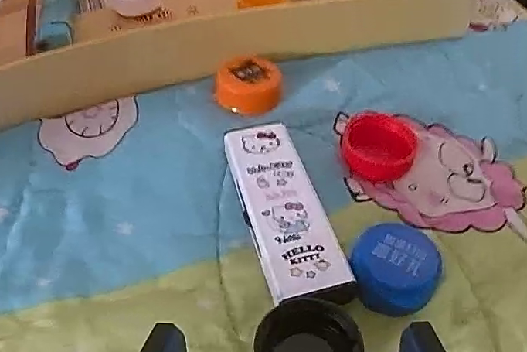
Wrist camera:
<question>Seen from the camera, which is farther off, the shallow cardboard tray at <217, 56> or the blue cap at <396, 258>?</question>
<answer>Farther: the shallow cardboard tray</answer>
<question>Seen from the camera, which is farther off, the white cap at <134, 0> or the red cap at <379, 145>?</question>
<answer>Farther: the white cap</answer>
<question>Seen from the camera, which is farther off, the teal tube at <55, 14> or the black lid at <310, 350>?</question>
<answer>Farther: the teal tube</answer>
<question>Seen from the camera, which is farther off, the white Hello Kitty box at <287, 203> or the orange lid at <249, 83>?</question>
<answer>Farther: the orange lid</answer>
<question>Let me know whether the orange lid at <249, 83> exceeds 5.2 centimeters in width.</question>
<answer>no</answer>
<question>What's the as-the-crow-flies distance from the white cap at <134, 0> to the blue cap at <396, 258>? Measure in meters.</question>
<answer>Around 0.219 meters.</answer>
